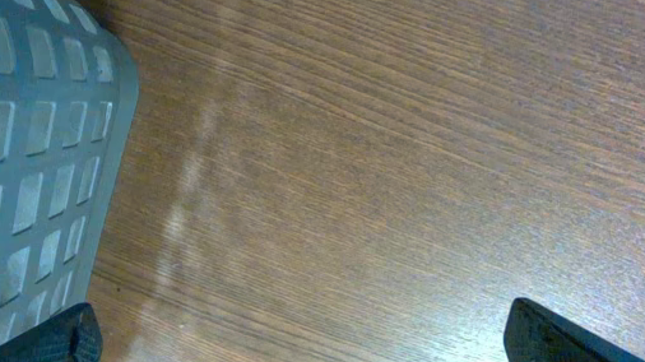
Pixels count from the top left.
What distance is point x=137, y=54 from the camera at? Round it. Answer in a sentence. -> Point x=137, y=54 has a depth from the camera of 0.26 meters.
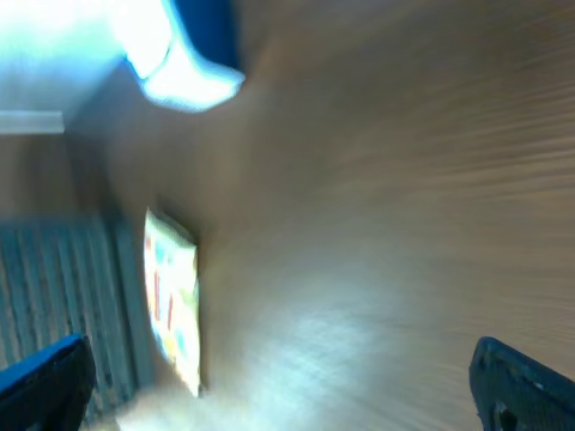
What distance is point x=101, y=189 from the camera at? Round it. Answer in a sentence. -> Point x=101, y=189 has a depth from the camera of 0.79 meters.
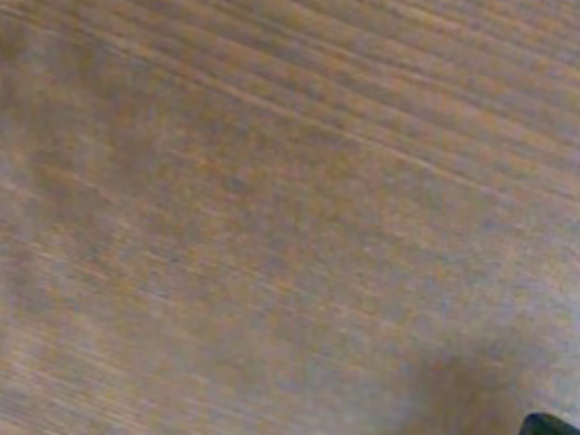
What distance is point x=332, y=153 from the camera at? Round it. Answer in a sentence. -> Point x=332, y=153 has a depth from the camera of 0.25 meters.
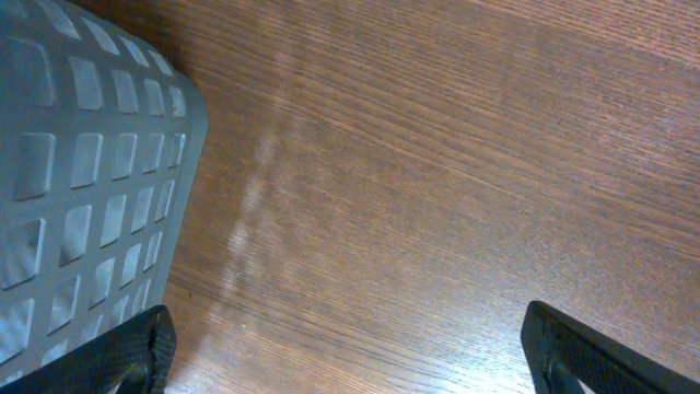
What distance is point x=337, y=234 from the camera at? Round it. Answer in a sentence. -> Point x=337, y=234 has a depth from the camera of 0.27 meters.
